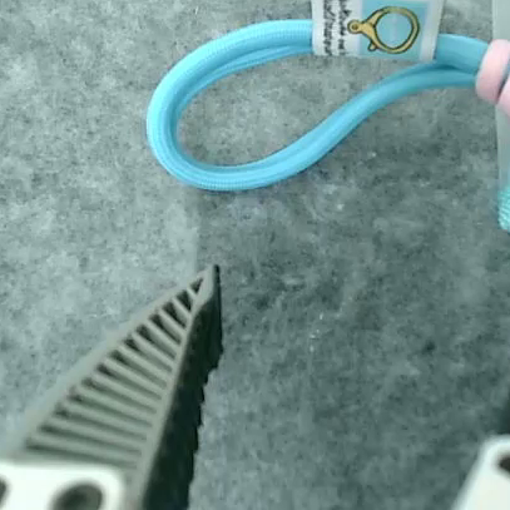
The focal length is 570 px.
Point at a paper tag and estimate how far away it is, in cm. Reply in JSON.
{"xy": [382, 14], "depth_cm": 11.3}
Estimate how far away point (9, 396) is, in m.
0.131
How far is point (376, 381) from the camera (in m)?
0.133
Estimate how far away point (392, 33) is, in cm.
11.6
